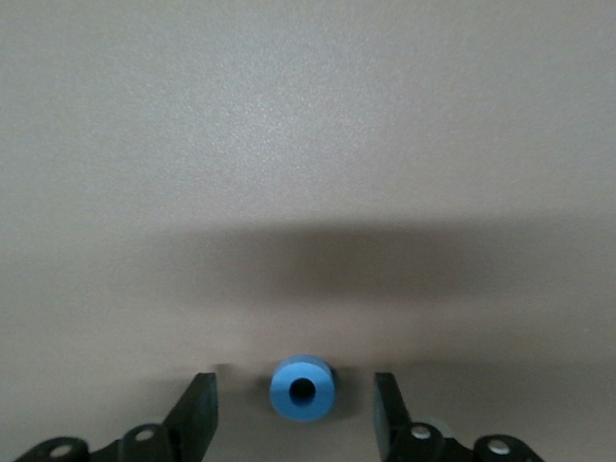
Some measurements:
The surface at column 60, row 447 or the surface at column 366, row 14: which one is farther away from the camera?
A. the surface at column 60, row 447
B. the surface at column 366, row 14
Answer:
B
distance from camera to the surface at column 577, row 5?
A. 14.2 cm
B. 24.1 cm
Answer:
A
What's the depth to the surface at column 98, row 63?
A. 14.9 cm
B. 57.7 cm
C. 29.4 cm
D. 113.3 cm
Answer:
A
